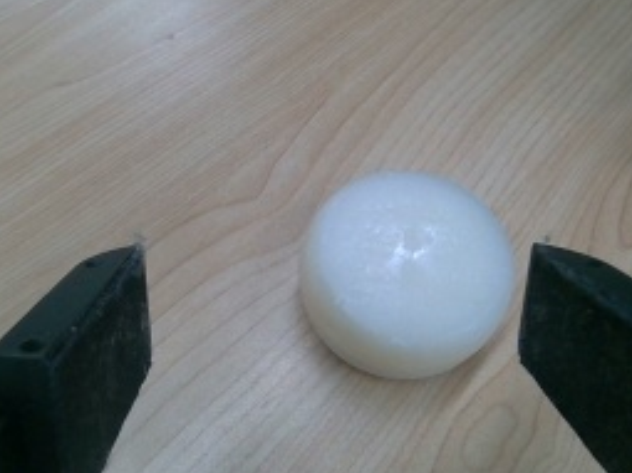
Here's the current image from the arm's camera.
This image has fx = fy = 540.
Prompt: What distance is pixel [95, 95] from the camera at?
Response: 9.3 inches

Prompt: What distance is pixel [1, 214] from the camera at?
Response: 8.0 inches

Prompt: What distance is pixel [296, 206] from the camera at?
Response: 8.4 inches

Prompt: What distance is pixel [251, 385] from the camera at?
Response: 6.9 inches

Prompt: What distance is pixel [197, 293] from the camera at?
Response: 7.6 inches

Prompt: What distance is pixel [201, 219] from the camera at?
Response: 8.2 inches

